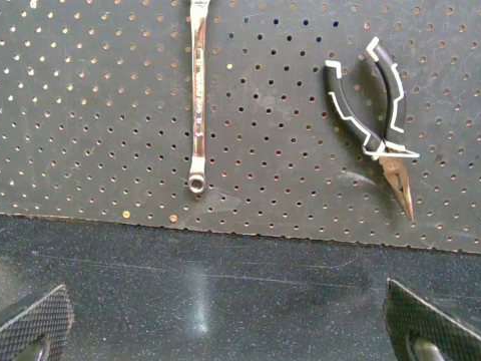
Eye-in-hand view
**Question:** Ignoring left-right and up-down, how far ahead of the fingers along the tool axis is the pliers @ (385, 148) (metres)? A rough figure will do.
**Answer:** 0.22 m

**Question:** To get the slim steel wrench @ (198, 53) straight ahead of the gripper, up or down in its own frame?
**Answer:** up

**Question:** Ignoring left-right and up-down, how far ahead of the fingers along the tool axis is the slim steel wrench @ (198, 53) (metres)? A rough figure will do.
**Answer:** 0.24 m

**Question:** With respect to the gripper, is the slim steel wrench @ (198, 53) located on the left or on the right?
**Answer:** left

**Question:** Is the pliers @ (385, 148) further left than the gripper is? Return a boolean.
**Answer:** false

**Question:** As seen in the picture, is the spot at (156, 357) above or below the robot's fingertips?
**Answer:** below

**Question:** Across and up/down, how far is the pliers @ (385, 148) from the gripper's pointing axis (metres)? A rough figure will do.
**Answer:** 0.14 m right and 0.03 m down

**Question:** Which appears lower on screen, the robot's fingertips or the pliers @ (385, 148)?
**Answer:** the robot's fingertips

